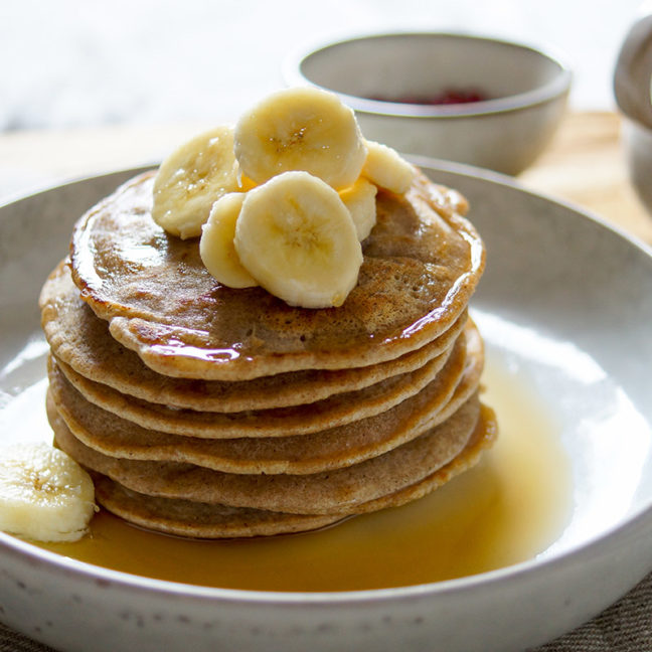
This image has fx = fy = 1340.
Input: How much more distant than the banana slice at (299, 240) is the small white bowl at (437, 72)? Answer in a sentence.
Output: The depth of the small white bowl at (437, 72) exceeds that of the banana slice at (299, 240) by 0.234m.
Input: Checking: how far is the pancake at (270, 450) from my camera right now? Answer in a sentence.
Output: The z-distance from the camera to the pancake at (270, 450) is 0.319m.
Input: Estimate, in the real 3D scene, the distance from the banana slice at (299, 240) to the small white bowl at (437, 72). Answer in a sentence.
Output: The estimated distance from the small white bowl at (437, 72) to the banana slice at (299, 240) is 0.253m.
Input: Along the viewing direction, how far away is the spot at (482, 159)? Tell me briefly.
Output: The depth at the spot at (482, 159) is 0.487m.
